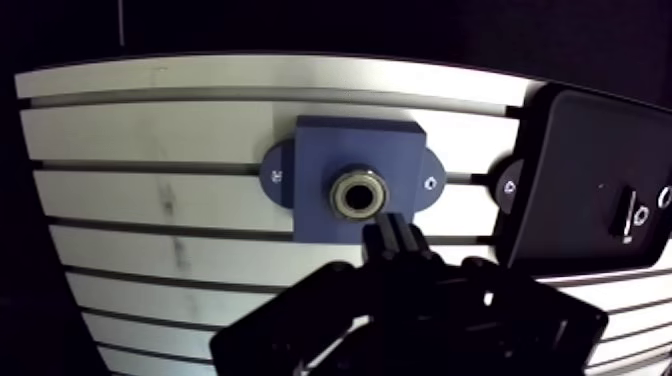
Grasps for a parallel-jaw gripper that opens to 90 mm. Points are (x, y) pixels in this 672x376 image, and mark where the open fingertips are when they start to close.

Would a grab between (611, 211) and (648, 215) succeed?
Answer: Yes

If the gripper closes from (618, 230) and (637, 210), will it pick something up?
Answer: No

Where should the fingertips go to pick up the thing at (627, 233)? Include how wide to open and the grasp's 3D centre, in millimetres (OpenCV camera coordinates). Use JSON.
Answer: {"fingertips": [[608, 243], [644, 193]], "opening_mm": 56, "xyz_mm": [267, 24, 257]}

